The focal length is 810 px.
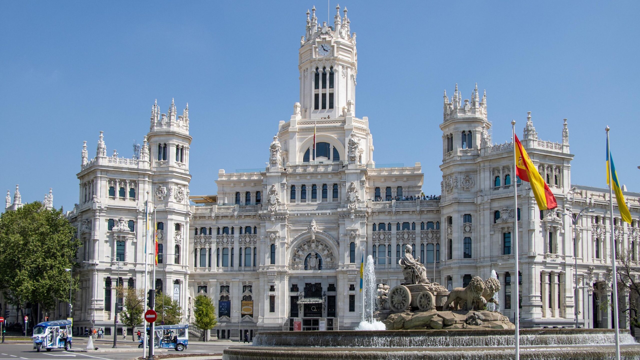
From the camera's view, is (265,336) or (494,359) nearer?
(494,359)

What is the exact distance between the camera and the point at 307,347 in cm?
4919

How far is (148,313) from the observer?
55.0 metres

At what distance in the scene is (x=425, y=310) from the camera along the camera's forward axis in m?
55.8

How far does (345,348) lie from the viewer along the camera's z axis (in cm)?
4731

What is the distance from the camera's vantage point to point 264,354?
4766 centimetres

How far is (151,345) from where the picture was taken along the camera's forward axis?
57094 mm

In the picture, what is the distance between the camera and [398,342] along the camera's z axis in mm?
47938

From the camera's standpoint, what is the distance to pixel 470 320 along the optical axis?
52969 mm

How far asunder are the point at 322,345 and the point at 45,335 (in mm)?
38511

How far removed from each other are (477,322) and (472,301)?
7.76 feet

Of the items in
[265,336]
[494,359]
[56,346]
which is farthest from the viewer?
[56,346]

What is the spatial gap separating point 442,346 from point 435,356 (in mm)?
3088

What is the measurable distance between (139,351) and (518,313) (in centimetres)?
4296

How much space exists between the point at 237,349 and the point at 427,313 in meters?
13.0

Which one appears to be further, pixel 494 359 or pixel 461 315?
pixel 461 315

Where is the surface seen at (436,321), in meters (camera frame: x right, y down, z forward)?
(7.65, 9.34, 52.97)

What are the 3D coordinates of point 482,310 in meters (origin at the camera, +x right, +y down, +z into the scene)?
(11.02, 8.87, 54.66)

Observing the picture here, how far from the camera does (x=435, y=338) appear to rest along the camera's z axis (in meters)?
47.6

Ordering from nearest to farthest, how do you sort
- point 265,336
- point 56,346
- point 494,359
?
point 494,359
point 265,336
point 56,346

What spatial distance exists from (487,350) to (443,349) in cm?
251

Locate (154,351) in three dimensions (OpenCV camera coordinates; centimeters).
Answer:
(-1586, 1647, 7712)

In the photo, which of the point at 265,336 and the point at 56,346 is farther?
the point at 56,346
